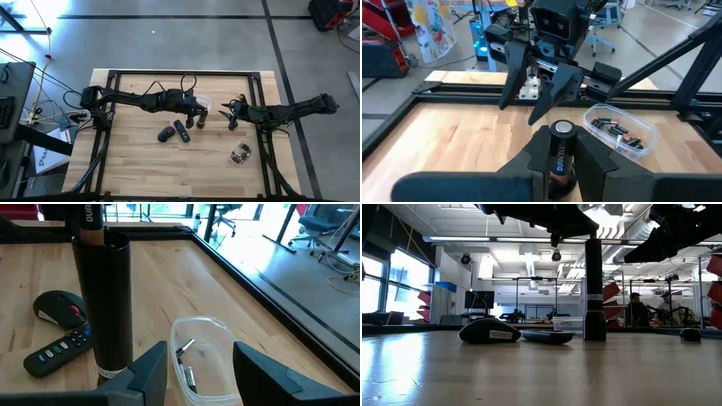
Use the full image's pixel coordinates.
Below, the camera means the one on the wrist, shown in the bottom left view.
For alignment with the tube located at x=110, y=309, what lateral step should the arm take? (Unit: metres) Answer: 0.064 metres to the left, more or less.
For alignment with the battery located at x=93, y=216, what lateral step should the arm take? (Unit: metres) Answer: 0.062 metres to the left, more or less.
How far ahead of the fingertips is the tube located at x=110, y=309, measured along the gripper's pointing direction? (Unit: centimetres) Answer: 4.6 centimetres from the fingertips.
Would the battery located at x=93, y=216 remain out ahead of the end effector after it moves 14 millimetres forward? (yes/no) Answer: yes
